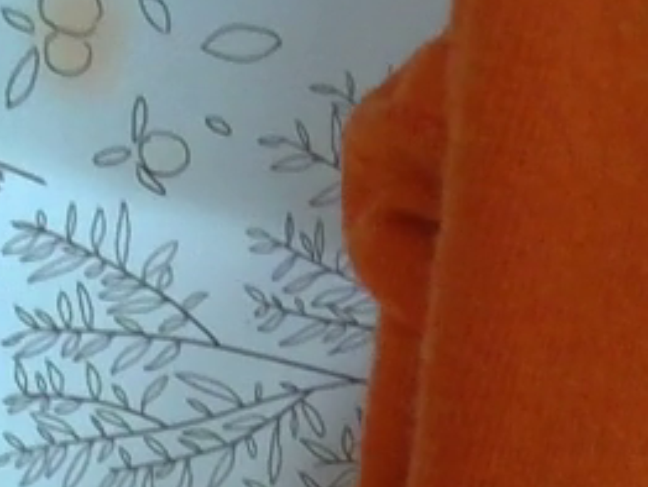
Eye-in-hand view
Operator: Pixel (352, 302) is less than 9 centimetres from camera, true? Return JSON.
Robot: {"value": false}
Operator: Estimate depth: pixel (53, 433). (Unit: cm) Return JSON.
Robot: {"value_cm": 14.2}
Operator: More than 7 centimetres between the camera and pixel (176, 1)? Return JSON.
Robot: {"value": true}
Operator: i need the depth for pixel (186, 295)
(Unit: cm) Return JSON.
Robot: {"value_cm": 14.0}
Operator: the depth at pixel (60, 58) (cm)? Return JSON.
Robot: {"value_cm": 14.1}
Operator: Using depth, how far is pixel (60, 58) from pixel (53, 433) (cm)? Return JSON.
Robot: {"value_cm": 5.4}
